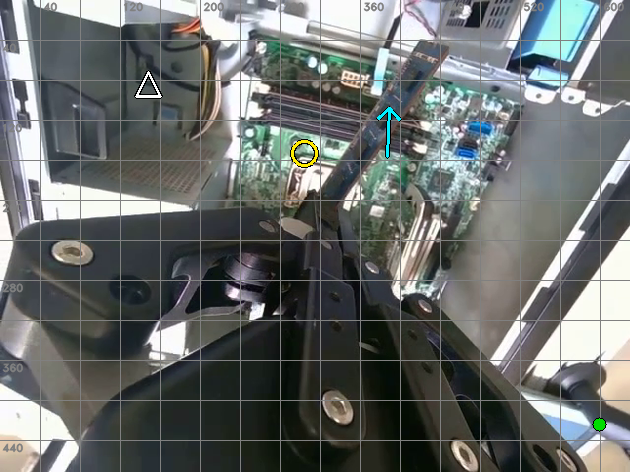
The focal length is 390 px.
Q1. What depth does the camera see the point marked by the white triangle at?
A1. Roughly 34.4 cm

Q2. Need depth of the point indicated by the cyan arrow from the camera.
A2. Roughly 15.2 cm

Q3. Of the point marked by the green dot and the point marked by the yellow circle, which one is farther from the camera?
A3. The point marked by the green dot

